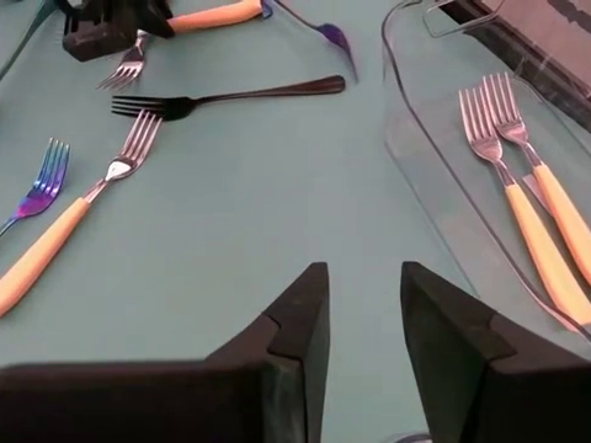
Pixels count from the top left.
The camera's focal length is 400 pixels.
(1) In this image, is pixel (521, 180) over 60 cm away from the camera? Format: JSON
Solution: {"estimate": false}
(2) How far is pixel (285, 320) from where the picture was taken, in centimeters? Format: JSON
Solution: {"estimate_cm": 7.2}
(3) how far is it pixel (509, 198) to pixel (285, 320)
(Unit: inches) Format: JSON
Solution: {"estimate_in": 11.4}
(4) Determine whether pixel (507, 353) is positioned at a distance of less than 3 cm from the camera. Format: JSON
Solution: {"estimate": false}
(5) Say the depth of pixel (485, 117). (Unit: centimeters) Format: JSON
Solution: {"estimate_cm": 33.7}
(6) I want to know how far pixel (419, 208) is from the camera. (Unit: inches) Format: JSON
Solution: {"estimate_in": 12.3}
